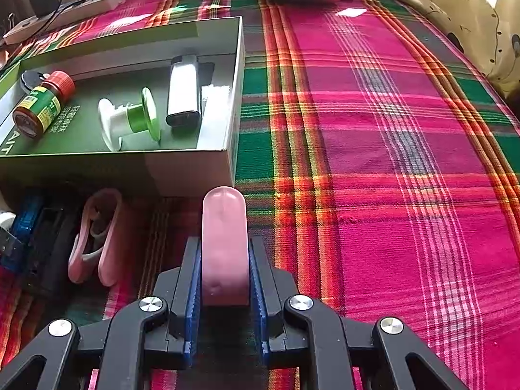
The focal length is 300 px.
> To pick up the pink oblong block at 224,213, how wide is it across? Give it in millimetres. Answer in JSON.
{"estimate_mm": 18}
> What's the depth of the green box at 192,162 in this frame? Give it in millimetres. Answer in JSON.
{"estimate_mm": 133}
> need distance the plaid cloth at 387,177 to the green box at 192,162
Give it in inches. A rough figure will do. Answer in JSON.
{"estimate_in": 4}
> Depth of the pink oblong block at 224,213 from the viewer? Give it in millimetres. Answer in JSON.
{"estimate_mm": 118}
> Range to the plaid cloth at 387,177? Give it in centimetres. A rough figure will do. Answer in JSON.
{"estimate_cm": 14}
